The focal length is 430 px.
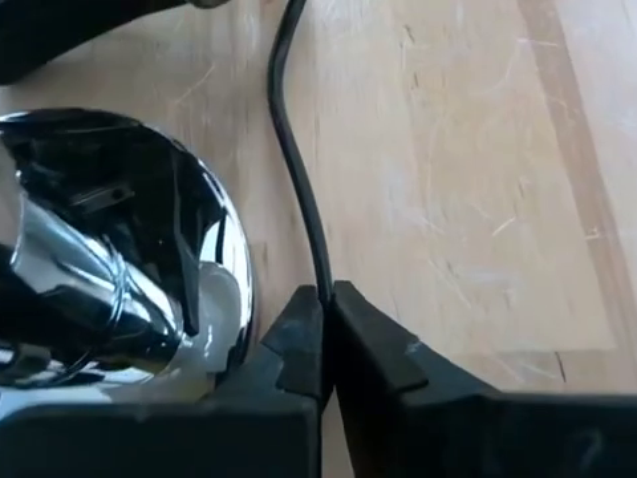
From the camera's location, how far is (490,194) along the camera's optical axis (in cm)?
12.9

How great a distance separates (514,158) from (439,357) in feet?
0.274

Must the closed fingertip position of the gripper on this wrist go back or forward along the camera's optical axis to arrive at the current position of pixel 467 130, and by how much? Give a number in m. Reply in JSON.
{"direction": "forward", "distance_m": 0.025}

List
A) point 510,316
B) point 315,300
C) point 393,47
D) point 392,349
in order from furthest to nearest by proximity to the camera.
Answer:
point 393,47 > point 510,316 > point 315,300 > point 392,349

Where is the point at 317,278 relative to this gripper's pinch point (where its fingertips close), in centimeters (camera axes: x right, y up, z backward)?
(-0.1, 0.8, -0.6)

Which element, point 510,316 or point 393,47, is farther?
point 393,47

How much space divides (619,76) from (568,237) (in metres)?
0.058

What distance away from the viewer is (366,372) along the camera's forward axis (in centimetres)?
7.3

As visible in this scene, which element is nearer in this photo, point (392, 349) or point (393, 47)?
point (392, 349)

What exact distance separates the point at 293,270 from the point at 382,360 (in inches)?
2.08

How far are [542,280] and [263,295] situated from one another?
0.246ft

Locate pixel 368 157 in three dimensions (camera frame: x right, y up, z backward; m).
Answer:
(0.014, 0.024, -0.130)

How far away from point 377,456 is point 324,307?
0.118 feet

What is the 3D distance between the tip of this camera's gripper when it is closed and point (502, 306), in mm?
49

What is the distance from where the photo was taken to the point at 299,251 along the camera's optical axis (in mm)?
121

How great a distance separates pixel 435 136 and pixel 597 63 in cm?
6.0

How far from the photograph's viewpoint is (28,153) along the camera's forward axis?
0.359 ft

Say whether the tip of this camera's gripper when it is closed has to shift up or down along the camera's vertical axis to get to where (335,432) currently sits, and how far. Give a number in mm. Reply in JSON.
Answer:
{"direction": "down", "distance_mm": 28}

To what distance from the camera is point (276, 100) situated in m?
0.133

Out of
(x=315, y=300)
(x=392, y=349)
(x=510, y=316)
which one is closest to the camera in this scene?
(x=392, y=349)

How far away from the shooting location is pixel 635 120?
0.139 m

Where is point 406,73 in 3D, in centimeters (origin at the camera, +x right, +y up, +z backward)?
(2.7, 5.2, -13.9)

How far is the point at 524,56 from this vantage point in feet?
0.473

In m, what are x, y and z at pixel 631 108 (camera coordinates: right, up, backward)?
(0.095, 0.040, -0.141)

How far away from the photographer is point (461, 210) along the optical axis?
12.7 centimetres

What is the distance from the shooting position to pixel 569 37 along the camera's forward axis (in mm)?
147
